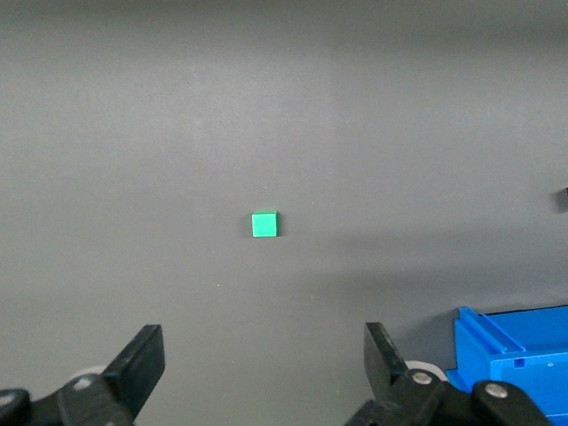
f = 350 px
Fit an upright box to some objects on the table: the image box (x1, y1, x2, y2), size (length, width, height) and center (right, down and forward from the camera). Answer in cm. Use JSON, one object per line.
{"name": "green cube", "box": [252, 210, 278, 237], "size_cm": [3.9, 3.6, 1.7], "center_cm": [-3.0, 1.7, 55.7]}

